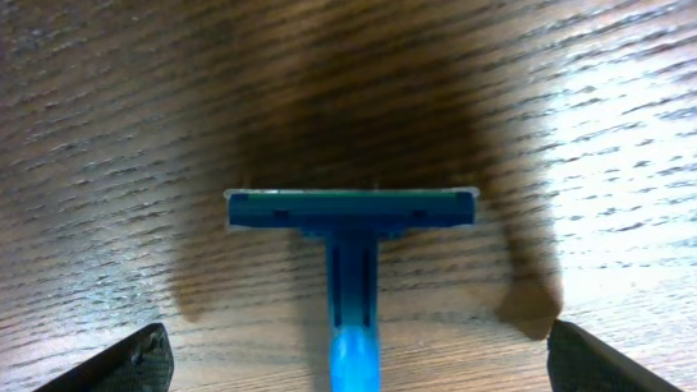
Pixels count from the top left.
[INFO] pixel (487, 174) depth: 76 mm
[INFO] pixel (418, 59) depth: 65 mm
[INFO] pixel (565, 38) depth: 63 mm
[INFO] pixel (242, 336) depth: 104 mm
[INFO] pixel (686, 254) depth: 86 mm
